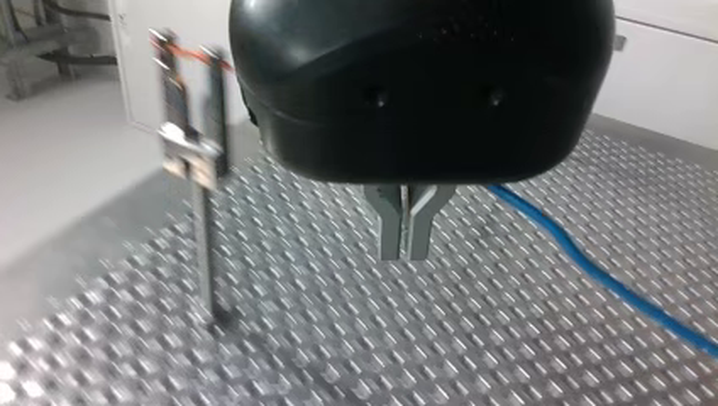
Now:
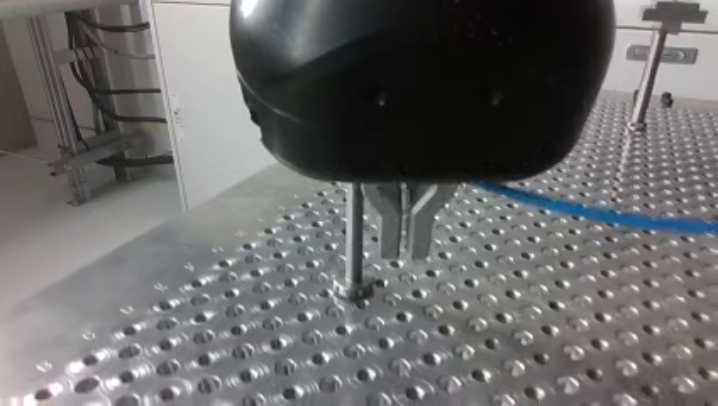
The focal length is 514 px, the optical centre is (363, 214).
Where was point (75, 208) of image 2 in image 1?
[14, 104]
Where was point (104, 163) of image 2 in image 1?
[45, 58]
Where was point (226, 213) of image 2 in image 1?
[122, 218]
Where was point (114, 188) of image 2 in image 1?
[56, 84]
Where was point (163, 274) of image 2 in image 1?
[56, 284]
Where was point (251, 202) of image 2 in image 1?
[147, 206]
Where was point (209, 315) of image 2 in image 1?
[87, 329]
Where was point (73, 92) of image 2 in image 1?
out of view
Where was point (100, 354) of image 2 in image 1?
out of view
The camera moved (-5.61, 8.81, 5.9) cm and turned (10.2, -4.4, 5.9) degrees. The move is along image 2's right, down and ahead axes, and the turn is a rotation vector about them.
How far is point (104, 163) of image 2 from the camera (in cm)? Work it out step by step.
In image 1: (45, 58)
Lens distortion: small
Without the rotation = (45, 58) rotated by (-10.2, 4.4, -5.9) degrees = (97, 187)
Parallax in y = 187 - 163 = 24 px
Pixels from centre = 187 - 214 = -27 px
Depth = (focal length × move down - pixels from centre × move ahead) / parallax = (514 × 8.81 - (-27) × 5.9) / 24 = (4528.34 - (-159.3)) / 24 = 4687.64 / 24 = 195.3 cm
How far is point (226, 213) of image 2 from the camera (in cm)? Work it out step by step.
In image 1: (122, 218)
Lens distortion: small
Without the rotation = (122, 218) rotated by (-10.2, 4.4, -5.9) degrees = (170, 332)
Parallax in y = 332 - 213 = 119 px
Pixels from centre = 332 - 214 = 118 px
Depth = (focal length × move down - pixels from centre × move ahead) / parallax = (514 × 8.81 - 118 × 5.9) / 119 = (4528.34 - 696.2) / 119 = 3832.14 / 119 = 32.2 cm
